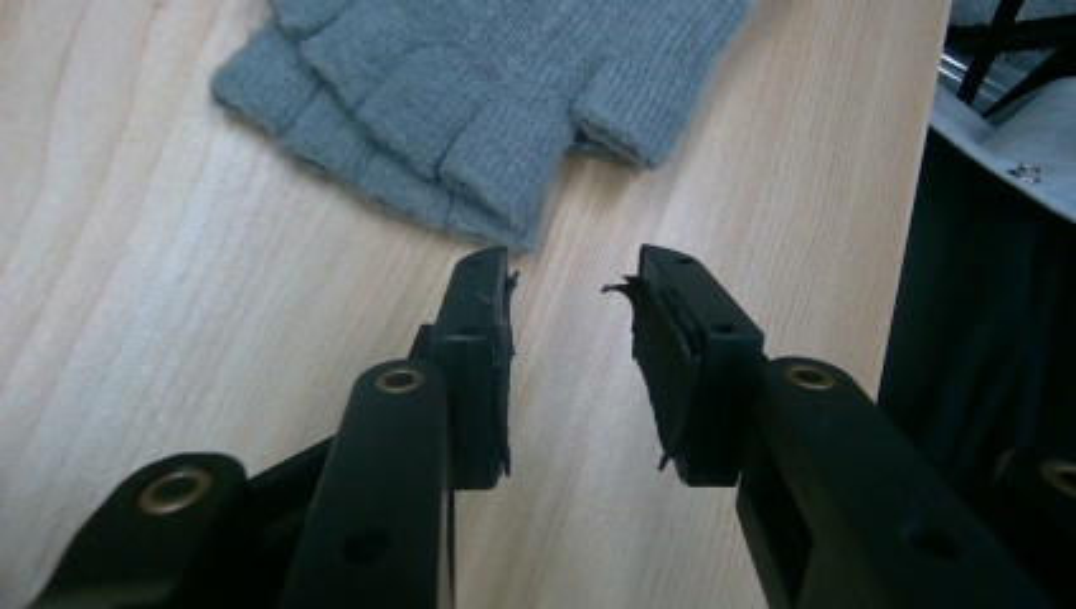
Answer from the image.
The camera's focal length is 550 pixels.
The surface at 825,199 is 0.0cm above the table.
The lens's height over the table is 14.6cm.
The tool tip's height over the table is 4.5cm.
